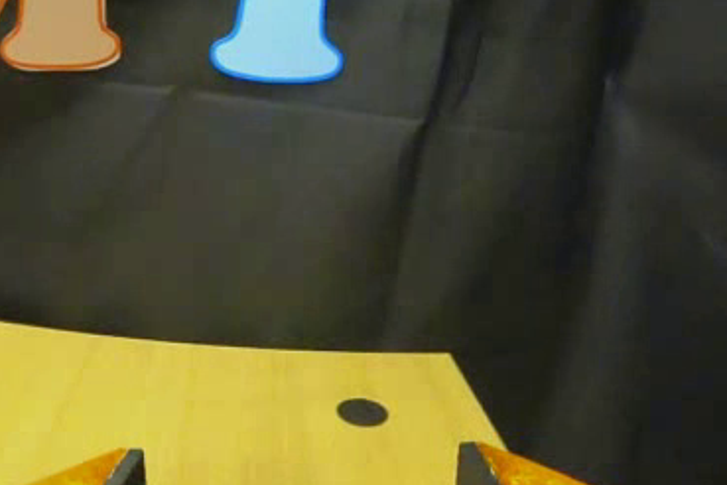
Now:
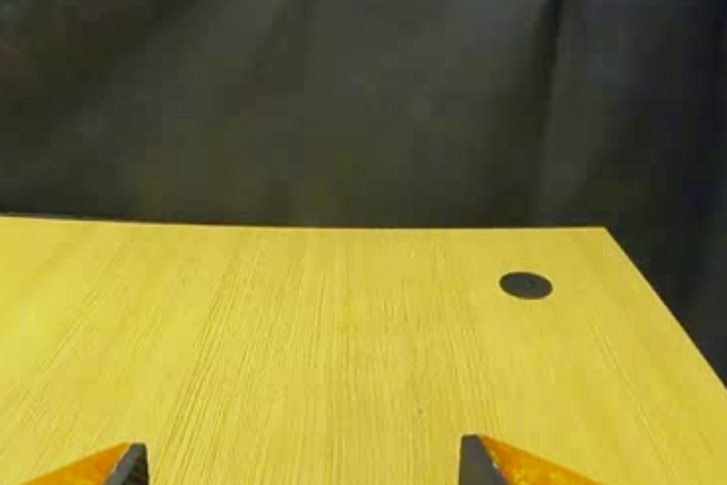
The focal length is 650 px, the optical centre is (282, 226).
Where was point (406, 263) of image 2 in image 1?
[244, 386]
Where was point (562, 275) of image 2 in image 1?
[401, 402]
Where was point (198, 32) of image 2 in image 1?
[62, 140]
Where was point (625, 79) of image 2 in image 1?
[482, 209]
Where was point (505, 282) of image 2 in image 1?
[342, 409]
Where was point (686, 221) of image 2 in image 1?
[535, 343]
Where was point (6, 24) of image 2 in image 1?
out of view
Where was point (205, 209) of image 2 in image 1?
[54, 314]
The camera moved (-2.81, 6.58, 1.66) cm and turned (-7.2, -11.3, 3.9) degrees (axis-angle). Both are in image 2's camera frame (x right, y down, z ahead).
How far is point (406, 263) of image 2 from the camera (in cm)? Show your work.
Match in image 1: (244, 386)
Lens distortion: too large to triangulate
Estimated depth ≈ 71.5 cm
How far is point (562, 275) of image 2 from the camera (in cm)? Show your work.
Match in image 1: (401, 402)
Lens distortion: too large to triangulate
Estimated depth ≈ 67.7 cm
